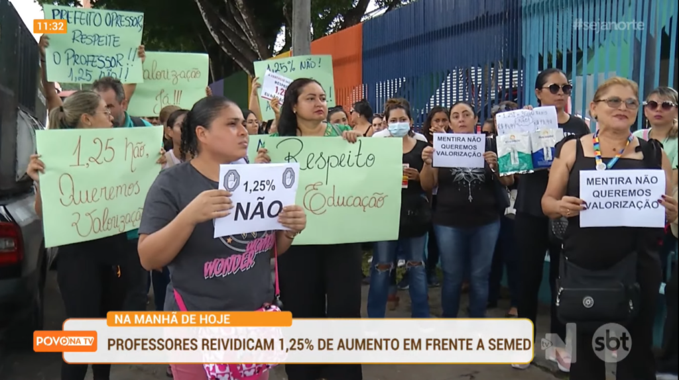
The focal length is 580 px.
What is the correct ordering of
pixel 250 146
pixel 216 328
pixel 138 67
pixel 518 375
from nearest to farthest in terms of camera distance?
pixel 216 328
pixel 250 146
pixel 518 375
pixel 138 67

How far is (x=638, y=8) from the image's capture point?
4793 millimetres

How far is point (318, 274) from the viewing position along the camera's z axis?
3.44m

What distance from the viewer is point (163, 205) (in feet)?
7.31

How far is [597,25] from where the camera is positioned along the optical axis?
5.25m

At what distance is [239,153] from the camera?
2393 millimetres

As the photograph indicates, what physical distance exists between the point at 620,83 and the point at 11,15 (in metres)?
4.67

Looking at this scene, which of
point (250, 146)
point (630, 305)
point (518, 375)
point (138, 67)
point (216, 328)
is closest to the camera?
point (216, 328)

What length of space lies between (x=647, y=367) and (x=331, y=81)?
397 centimetres

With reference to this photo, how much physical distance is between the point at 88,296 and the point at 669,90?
4.09 m

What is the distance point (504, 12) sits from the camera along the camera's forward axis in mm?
6539

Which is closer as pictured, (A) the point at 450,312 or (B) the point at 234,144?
(B) the point at 234,144

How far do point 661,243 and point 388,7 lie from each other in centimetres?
1414

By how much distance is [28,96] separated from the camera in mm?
6117

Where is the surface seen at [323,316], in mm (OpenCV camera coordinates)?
(-97, 757, 3500)

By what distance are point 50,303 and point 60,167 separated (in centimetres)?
370

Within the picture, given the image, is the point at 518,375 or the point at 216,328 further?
the point at 518,375

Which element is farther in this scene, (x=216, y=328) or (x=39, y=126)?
(x=39, y=126)

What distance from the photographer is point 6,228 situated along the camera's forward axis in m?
3.93

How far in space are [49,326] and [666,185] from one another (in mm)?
5203

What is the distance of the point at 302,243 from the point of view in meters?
3.36

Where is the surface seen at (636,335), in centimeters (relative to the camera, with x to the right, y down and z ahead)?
(158, 77, 311)

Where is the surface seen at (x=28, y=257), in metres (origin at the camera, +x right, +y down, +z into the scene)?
(-2.20, 0.48, 4.14)
